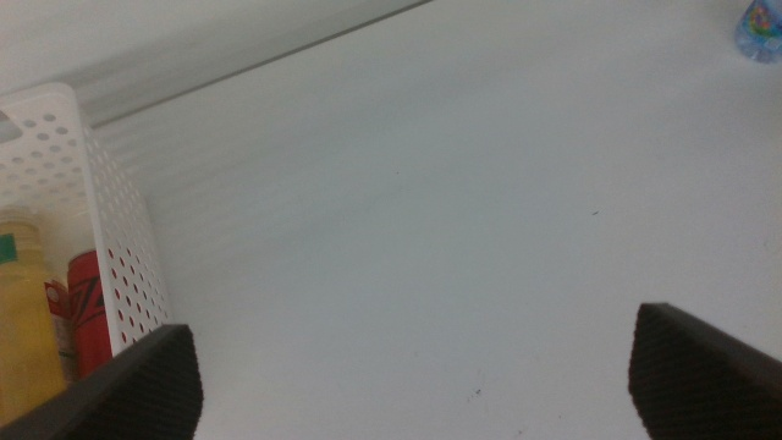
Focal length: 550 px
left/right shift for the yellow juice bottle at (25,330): 27.2 cm to the left
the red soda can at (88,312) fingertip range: 37.2 cm
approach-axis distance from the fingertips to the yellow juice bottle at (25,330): 25.2 cm
